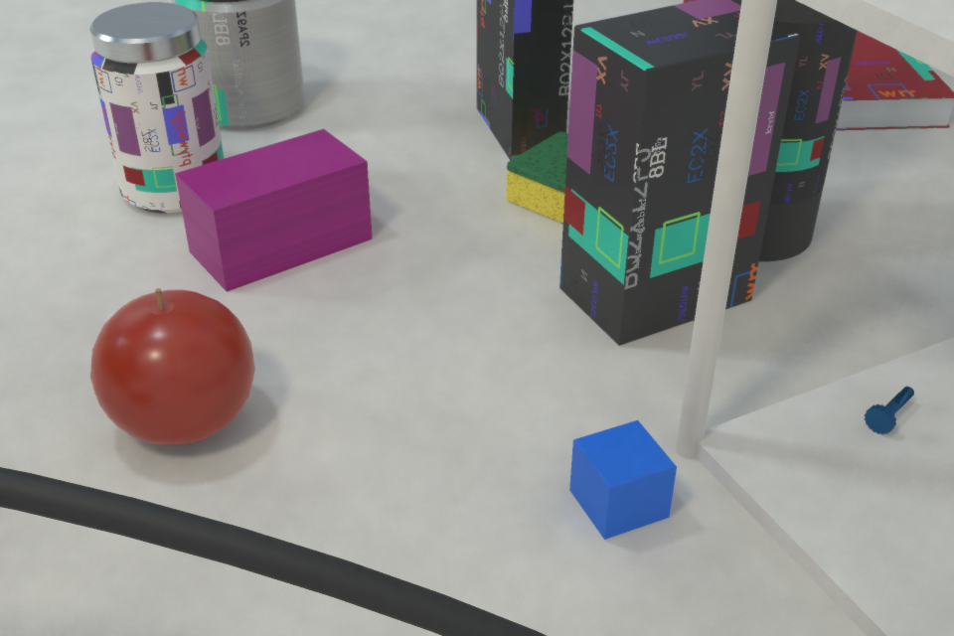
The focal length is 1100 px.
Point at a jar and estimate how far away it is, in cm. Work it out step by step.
Position in the image: (155, 98)
Endpoints: (104, 115), (214, 99)
Size in pixels = √((214 − 104)² + (115 − 99)²) = 111 px
True size ≈ 6.7 cm
Distance from the camera = focal length × true size / size in pixels = 1100 × 6.7 / 111 = 66.4 cm
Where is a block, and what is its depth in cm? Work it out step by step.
Position in the image: (275, 208)
Endpoints: (187, 236), (367, 182)
Size in pixels = √((367 − 187)² + (236 − 182)²) = 188 px
True size ≈ 11.3 cm
Distance from the camera = focal length × true size / size in pixels = 1100 × 11.3 / 188 = 66.1 cm
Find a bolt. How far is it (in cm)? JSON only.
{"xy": [886, 414], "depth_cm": 51.8}
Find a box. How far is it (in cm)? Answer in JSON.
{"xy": [660, 162], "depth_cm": 53.8}
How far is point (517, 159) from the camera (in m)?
0.710
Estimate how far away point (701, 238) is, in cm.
58.3
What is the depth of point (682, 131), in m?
0.534
